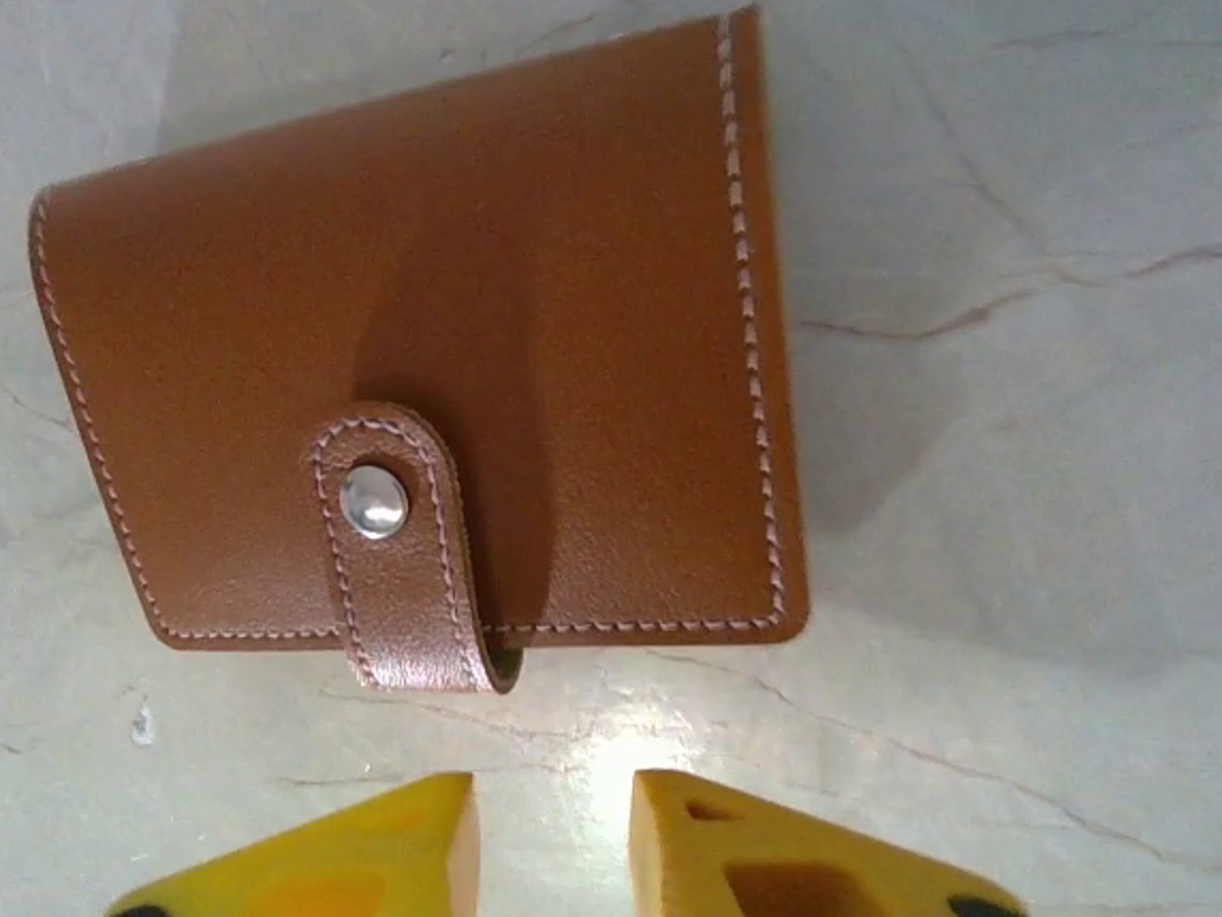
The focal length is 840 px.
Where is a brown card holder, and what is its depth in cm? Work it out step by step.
Location: (424, 349)
Endpoints: (384, 101), (516, 670)
Apparent size = sqrt((516 - 384)^2 + (670 - 101)^2) = 584 px
True size ≈ 7.8 cm
Depth = focal length * true size / apparent size = 840 * 7.8 / 584 = 11.2 cm
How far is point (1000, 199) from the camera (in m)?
0.100
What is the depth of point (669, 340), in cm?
9.5
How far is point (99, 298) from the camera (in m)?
0.117
